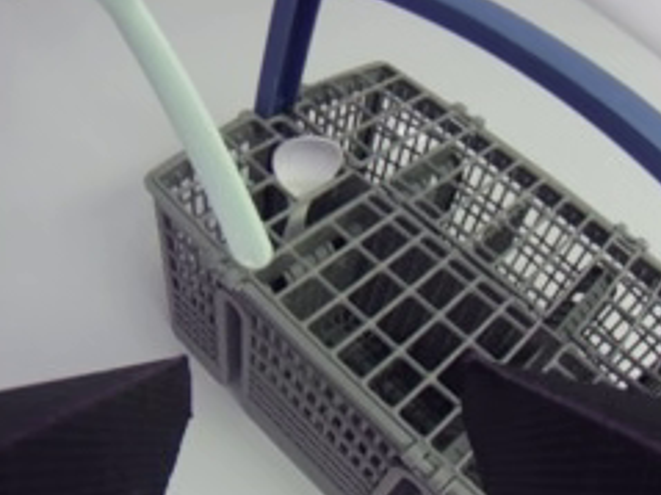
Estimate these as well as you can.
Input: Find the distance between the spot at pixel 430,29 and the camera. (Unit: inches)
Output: 22.7 inches
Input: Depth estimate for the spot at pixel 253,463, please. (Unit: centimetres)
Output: 30.1 centimetres
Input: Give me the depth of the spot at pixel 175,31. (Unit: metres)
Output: 0.523 metres
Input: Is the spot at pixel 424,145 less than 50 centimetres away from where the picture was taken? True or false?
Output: true
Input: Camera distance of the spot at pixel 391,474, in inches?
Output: 8.7 inches
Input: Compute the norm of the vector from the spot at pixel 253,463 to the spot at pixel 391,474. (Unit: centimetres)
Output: 10.4 centimetres
